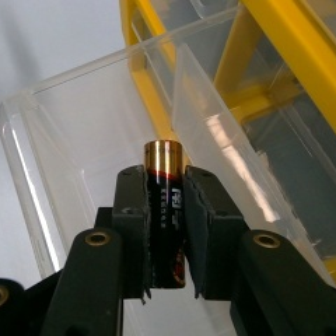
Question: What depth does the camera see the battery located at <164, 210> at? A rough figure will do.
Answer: 10cm

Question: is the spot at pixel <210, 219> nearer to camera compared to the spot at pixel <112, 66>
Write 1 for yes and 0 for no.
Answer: 1

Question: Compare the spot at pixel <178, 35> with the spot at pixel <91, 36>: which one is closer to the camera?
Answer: The spot at pixel <178, 35>

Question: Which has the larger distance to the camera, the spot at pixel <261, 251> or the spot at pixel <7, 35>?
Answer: The spot at pixel <7, 35>

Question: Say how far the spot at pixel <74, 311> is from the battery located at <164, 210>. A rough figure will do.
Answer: 5cm

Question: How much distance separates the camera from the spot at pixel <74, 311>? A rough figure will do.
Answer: 5cm

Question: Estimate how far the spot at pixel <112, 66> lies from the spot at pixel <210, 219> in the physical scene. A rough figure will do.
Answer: 7cm

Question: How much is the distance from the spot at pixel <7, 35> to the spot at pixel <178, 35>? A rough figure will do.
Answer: 34cm

